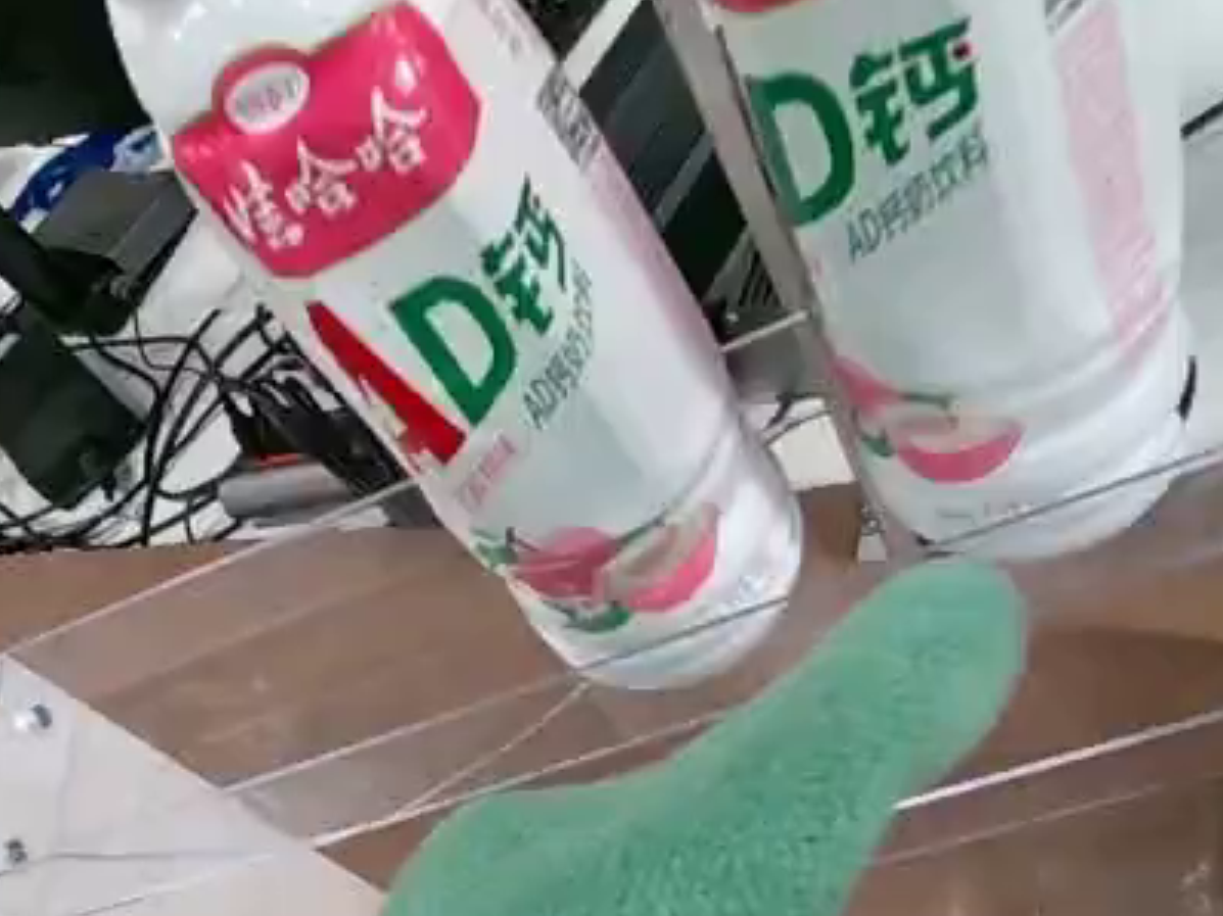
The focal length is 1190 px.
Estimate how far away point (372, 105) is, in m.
0.156
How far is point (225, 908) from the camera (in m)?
0.403
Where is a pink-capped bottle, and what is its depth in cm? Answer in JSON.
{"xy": [390, 151], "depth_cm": 16.1}
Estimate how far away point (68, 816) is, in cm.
34.5
